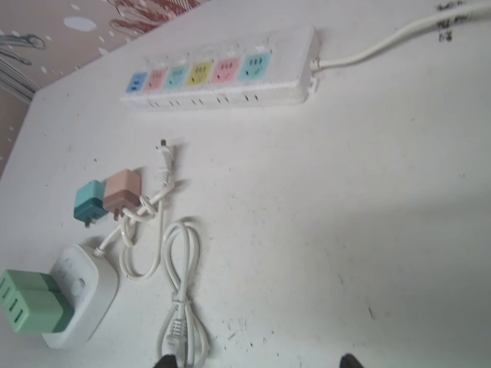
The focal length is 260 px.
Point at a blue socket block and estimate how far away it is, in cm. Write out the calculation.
Pixel: (89, 211)
Edges: (80, 188), (101, 216)
Size in pixels = √((101 − 80)² + (216 − 188)²) = 35 px
Physical size ≈ 4.8 cm
Distance = focal length × physical size ÷ size in pixels = 260 × 4.8 ÷ 35 = 35.7 cm
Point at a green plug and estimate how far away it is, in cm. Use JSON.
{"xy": [38, 310], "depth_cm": 25.7}
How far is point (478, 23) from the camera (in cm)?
23.7
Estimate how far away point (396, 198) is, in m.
0.217
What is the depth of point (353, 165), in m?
0.242
